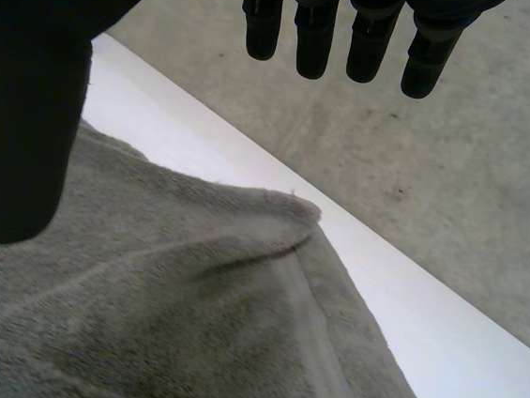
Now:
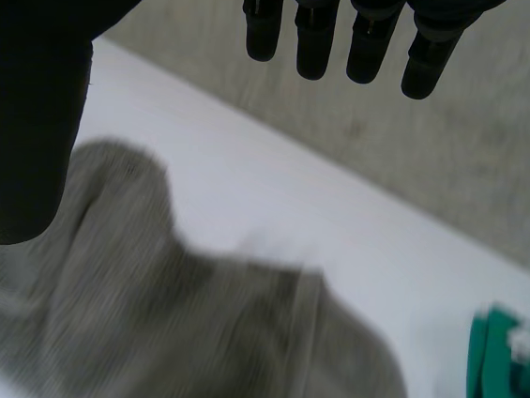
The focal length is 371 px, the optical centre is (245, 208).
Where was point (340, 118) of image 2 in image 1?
[382, 181]
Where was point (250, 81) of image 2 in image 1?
[292, 130]
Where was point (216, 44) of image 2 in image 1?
[262, 90]
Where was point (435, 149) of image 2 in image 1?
[484, 228]
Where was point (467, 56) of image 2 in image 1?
[529, 134]
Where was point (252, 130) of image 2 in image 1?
[287, 178]
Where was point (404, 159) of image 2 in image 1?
[447, 233]
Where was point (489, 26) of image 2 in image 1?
out of view
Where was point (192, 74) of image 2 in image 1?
[233, 117]
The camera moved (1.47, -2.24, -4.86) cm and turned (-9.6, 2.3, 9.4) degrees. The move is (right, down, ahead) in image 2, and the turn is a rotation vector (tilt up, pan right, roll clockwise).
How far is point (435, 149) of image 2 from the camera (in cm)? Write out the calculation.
Match in image 1: (484, 228)
Lens distortion: small
With the camera's turn undone = (484, 228) rotated by (9.6, -2.3, -9.4) degrees = (462, 128)
Disparity in x = 462 - 435 = 27 px
Pixels from centre = 462 - 245 = 217 px
Depth = (focal length * move right - pixels from centre * move ahead) / disparity = (371 * 1.47 - 217 * (-4.86)) / 27 = (545.37 - (-1054.62)) / 27 = 1599.99 / 27 = 59.3 cm
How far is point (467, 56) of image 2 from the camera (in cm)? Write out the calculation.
Match in image 1: (529, 134)
Lens distortion: small
With the camera's turn undone = (529, 134) rotated by (9.6, -2.3, -9.4) degrees = (501, 23)
Disparity in x = 501 - 467 = 34 px
Pixels from centre = 501 - 245 = 256 px
Depth = (focal length * move right - pixels from centre * move ahead) / disparity = (371 * 1.47 - 256 * (-4.86)) / 34 = (545.37 - (-1244.16)) / 34 = 1789.53 / 34 = 52.6 cm
